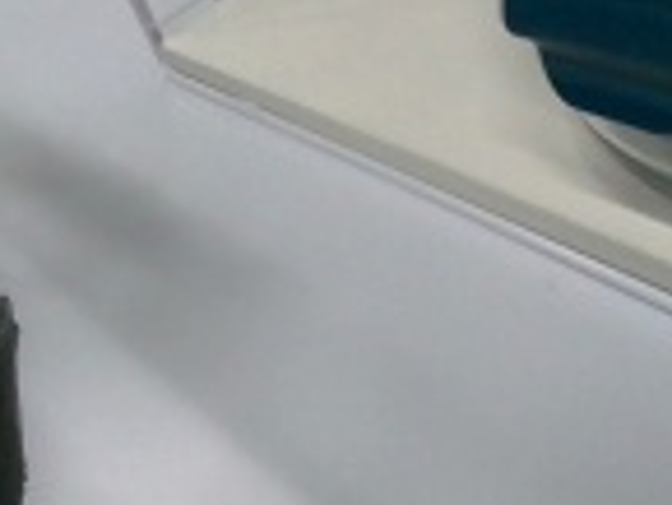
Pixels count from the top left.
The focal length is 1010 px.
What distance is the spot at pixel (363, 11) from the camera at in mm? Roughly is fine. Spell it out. Three hundred thirty millimetres
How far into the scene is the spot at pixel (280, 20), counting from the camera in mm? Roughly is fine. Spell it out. Three hundred forty-two millimetres
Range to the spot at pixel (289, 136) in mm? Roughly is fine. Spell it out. Three hundred fourteen millimetres
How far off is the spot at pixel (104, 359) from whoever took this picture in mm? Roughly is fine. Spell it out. Two hundred sixty-one millimetres
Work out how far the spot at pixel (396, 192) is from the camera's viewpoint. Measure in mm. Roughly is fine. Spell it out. Two hundred seventy-nine millimetres
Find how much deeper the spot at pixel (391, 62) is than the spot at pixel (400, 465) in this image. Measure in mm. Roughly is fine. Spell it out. Ninety-three millimetres
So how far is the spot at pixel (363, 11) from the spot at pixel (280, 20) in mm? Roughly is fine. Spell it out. Thirty millimetres
